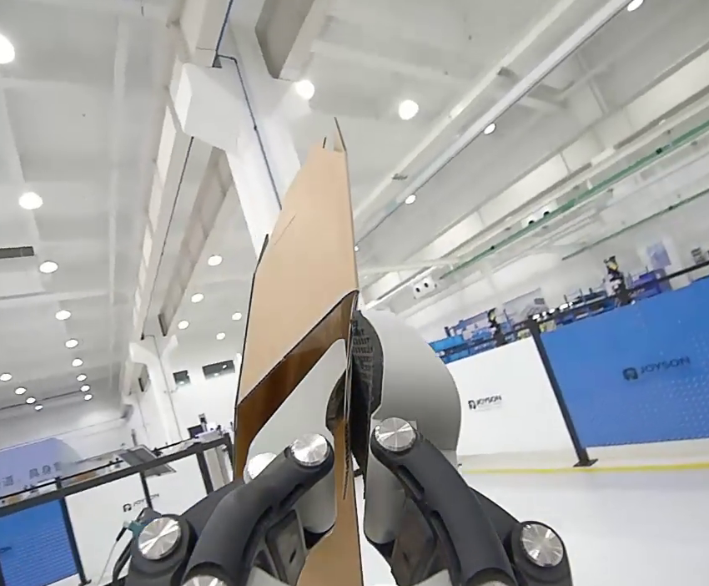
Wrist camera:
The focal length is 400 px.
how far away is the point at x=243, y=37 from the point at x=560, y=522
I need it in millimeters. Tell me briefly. The point at x=560, y=522 and the point at x=243, y=37 sit about 3776 millimeters from each other.
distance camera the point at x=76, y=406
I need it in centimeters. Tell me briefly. From where the picture was taken, the point at x=76, y=406 is about 615.4 centimeters away.
